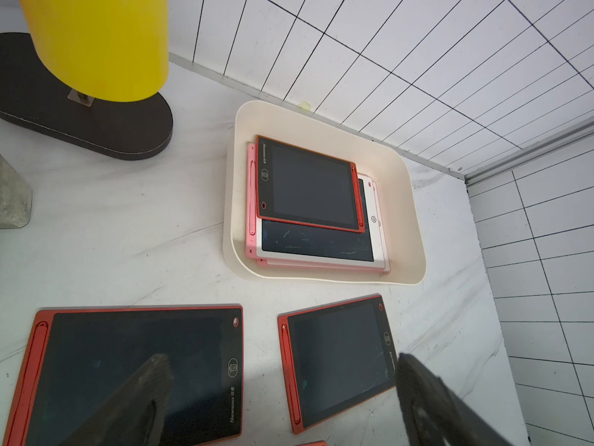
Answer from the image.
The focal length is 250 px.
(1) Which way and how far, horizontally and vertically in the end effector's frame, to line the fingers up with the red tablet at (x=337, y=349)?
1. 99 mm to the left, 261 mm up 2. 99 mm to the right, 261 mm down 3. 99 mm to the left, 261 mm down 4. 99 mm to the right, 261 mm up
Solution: 2. 99 mm to the right, 261 mm down
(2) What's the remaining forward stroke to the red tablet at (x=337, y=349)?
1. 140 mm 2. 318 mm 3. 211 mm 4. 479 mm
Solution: 3. 211 mm
